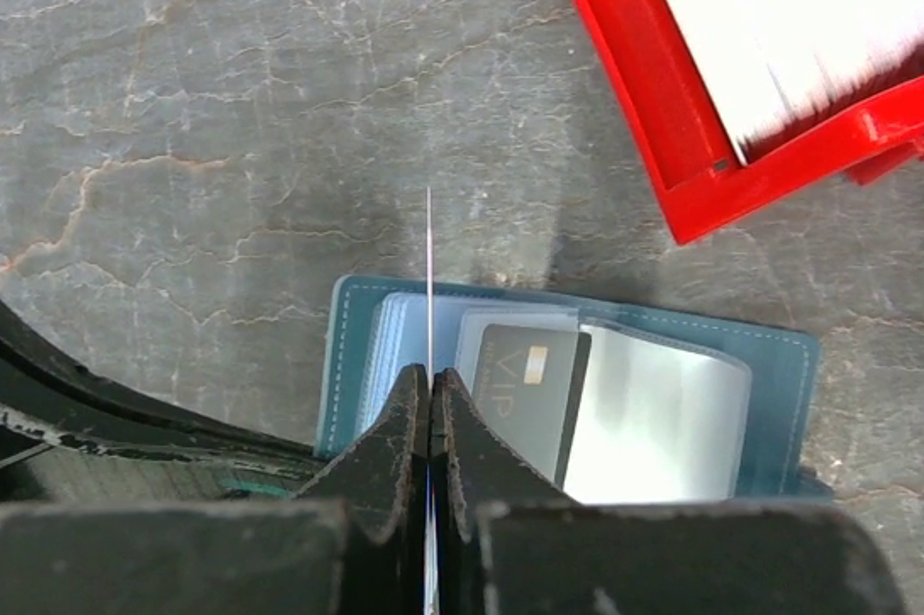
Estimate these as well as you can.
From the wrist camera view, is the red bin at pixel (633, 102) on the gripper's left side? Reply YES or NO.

NO

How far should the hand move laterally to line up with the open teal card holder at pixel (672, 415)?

Right by 7.2 centimetres

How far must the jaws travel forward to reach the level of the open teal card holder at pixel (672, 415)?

1.8 centimetres

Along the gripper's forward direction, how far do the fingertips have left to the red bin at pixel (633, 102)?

8.2 centimetres

